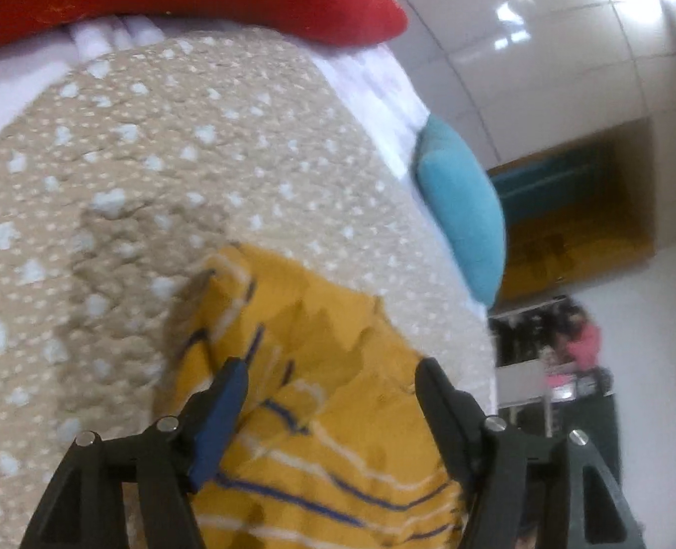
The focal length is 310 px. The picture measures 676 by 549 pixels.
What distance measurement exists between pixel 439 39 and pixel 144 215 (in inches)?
76.71

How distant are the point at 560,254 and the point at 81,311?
10.137 ft

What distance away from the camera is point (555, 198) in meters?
2.474

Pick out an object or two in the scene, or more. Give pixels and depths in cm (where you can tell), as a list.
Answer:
- teal cushion [464,226]: 62.1 cm
- beige quilt [136,172]: 13.1 cm
- small mustard-yellow knit sweater [326,445]

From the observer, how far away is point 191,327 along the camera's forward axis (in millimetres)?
144

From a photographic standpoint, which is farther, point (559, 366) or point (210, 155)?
point (559, 366)

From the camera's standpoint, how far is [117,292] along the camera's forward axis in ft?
0.375

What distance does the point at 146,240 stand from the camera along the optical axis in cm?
13.2

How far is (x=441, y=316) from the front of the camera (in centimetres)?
44.8

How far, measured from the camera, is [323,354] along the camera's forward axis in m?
0.201

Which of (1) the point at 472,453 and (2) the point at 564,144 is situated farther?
(2) the point at 564,144

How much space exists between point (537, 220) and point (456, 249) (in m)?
2.789

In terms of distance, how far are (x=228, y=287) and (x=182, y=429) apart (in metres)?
0.095

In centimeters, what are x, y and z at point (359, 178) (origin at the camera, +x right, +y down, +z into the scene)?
(2.5, -10.9, 33.6)

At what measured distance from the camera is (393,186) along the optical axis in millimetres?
398

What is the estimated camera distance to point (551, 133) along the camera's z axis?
1.528 m

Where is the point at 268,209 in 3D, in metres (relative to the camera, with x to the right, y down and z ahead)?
(-0.050, -0.048, 0.215)

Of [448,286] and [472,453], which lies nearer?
[472,453]
